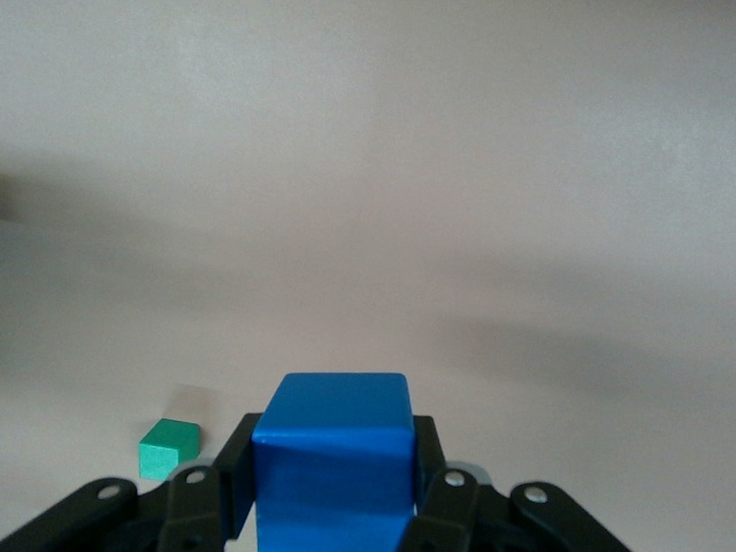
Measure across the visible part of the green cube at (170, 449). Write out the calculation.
Actual span ≈ 6.7 cm
Edges: (139, 449), (199, 449)
Span in the image = 199 - 139 = 60 px
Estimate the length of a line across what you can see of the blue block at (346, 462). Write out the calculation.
Actual span ≈ 4.6 cm
Edges: (254, 462), (412, 462)
Span in the image = 412 - 254 = 158 px
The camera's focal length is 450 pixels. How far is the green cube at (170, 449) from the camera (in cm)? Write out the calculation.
Depth = focal length × actual span / span in the image = 450 × 6.7 / 60 = 50.2 cm
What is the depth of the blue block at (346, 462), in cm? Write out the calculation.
Depth = focal length × actual span / span in the image = 450 × 4.6 / 158 = 13.1 cm
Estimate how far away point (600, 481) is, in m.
0.521
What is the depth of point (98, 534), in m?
0.098
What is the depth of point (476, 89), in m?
0.417
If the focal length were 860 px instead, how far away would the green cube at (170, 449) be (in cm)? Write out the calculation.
Depth = focal length × actual span / span in the image = 860 × 6.7 / 60 = 96.0 cm
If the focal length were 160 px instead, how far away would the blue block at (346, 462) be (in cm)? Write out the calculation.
Depth = focal length × actual span / span in the image = 160 × 4.6 / 158 = 4.7 cm
